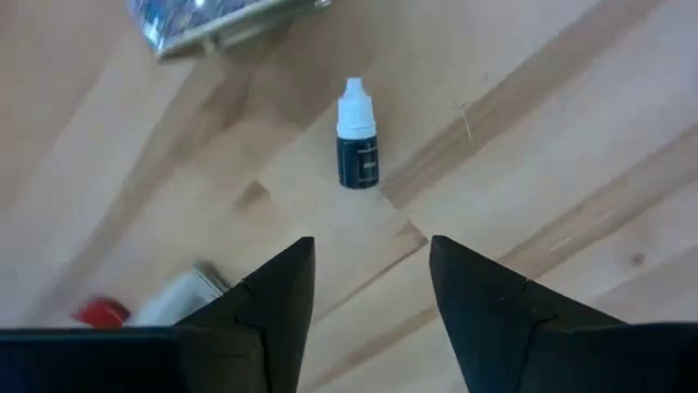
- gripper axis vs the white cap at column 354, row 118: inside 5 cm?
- Yes
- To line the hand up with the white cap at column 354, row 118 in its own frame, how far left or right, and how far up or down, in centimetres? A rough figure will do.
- Shift 1 cm to the left and 3 cm up.
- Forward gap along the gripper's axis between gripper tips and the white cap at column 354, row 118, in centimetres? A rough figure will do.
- 6 cm more.
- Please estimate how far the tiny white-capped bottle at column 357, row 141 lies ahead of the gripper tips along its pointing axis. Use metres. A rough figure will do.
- 0.06 m or so.
